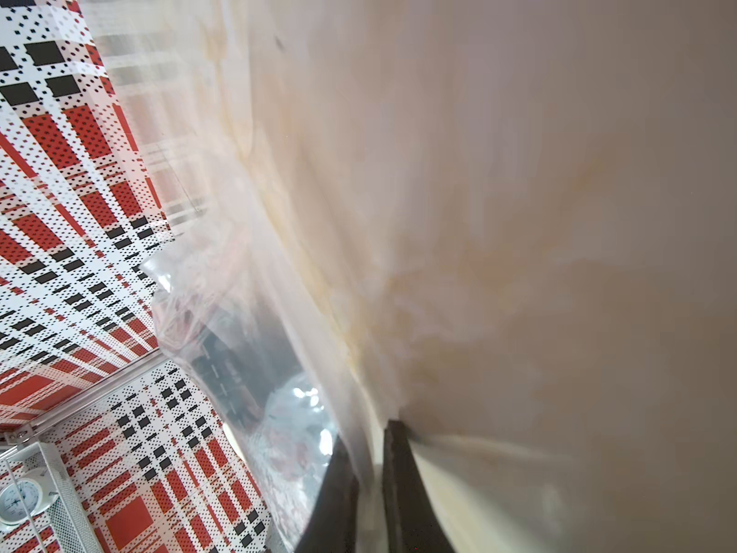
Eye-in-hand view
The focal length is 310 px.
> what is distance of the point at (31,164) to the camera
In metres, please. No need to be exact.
0.33 m
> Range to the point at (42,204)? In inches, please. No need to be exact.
15 in
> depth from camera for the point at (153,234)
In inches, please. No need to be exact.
21 in
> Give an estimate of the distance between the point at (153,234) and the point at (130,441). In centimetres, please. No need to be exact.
52 cm
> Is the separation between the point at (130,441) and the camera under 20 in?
no
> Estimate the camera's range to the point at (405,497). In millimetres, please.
66 mm
